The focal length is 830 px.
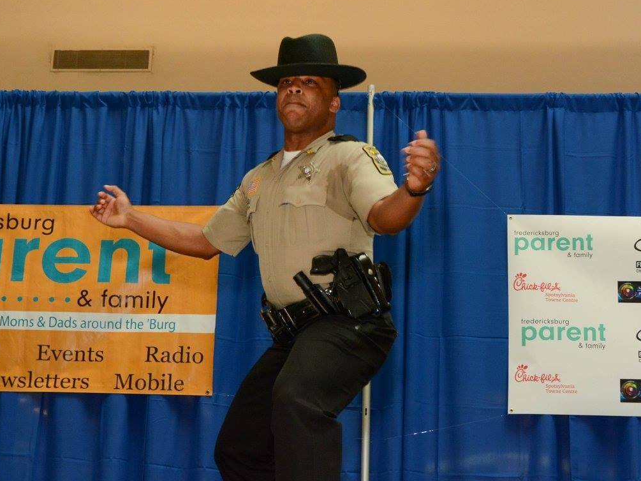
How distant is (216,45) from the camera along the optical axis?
4.47m

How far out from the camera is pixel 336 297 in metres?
2.48

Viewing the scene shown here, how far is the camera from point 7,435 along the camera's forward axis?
358 centimetres

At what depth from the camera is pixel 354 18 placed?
443 centimetres

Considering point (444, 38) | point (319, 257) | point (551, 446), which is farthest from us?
point (444, 38)

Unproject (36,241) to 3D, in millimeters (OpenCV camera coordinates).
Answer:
(-1263, 4, 3712)

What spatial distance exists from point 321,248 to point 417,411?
122cm

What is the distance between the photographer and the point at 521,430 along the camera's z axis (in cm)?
347

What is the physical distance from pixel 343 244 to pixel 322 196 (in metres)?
0.17

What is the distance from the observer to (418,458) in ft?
11.4

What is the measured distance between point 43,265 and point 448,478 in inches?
77.7

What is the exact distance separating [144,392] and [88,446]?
35 cm

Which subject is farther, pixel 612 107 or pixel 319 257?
pixel 612 107

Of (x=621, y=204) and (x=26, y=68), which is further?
(x=26, y=68)

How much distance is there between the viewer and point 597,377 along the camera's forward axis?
11.2ft

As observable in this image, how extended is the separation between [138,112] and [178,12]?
96 centimetres

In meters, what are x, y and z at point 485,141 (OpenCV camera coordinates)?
(0.73, -0.44, 3.70)

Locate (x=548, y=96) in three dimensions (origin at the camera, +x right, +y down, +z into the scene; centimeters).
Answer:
(101, -64, 367)

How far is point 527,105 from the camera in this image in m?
3.70

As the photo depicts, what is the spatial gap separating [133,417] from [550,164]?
83.6 inches

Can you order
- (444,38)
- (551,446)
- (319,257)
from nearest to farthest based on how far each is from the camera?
(319,257) → (551,446) → (444,38)

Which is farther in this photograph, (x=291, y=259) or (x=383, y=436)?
(x=383, y=436)

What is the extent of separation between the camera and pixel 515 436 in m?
3.47
